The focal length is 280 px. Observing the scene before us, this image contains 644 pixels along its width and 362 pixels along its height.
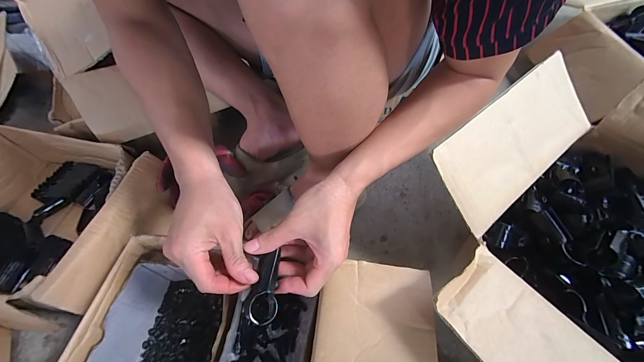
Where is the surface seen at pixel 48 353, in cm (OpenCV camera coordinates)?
(-44.4, 28.0, 45.4)

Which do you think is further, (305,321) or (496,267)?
(305,321)

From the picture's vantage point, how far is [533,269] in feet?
1.19

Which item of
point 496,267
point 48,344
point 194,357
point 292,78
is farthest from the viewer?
point 48,344

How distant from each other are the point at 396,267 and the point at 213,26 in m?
0.51

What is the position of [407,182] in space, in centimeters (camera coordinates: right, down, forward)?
(18.0, 0.2, 58.8)

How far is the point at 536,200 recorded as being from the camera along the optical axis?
434mm

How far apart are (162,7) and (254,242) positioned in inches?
12.17

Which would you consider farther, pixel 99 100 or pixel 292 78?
pixel 99 100

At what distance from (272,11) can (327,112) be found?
3.85 inches

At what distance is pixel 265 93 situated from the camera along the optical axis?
520 mm

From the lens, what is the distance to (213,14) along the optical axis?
498mm

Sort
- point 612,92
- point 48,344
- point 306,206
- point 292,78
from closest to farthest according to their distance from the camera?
point 292,78
point 306,206
point 48,344
point 612,92

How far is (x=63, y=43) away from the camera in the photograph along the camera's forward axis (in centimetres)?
52.7

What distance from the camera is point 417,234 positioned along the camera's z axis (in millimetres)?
526

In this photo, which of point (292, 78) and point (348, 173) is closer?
point (292, 78)

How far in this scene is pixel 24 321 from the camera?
1.393ft

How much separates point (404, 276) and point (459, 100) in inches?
8.78

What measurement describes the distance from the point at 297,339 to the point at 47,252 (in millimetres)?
483

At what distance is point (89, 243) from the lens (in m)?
0.42

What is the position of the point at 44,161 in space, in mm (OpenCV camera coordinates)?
(-644, -46, 647)

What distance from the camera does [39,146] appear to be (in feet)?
2.08

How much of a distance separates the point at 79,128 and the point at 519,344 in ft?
2.59
